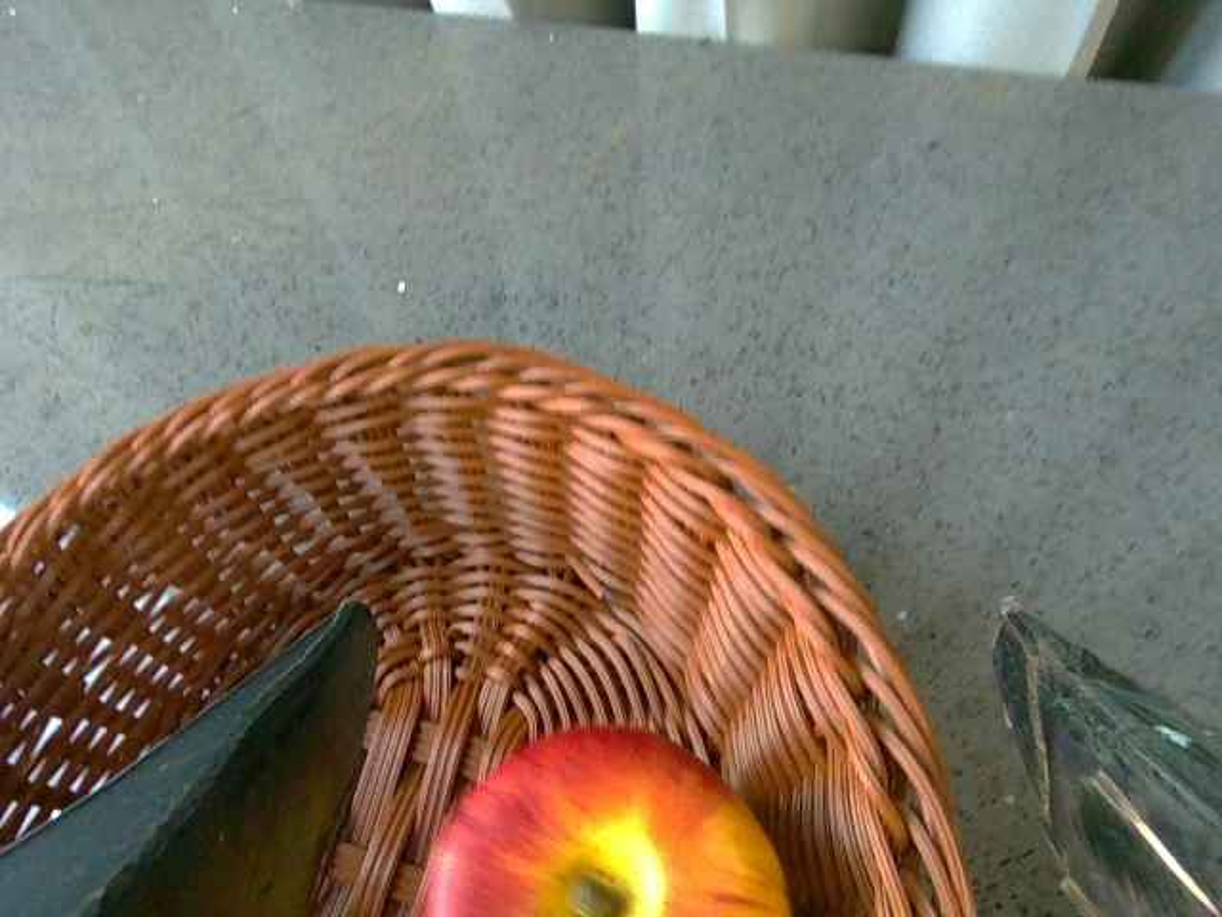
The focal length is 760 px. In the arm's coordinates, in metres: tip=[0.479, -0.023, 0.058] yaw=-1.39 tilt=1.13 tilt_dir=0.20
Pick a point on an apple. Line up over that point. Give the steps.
Apple: pixel (600, 822)
Spot straight below the gripper: (655, 740)
Gap right in the picture: about -0.010 m
Gap up in the picture: about -0.014 m
Picture right, in the arm's axes = (cos(yaw), sin(yaw)) = (cos(-1.39), sin(-1.39)) = (0.180, -0.984)
Picture up, in the arm's axes = (-sin(yaw), cos(yaw)) = (0.984, 0.180)
Move = gap right * picture right + gap up * picture up = -0.010 * (0.180, -0.984) + (-0.014) * (0.984, 0.180) = (-0.016, 0.007) m
New position = tip + move = (0.479, -0.023) + (-0.016, 0.007) = (0.463, -0.016) m
Length of the move = sqrt((-0.016)^2 + 0.007^2) = 0.017 m
Lined up to begin with (within 0.02 m)? 0.017 < 0.02, so yes
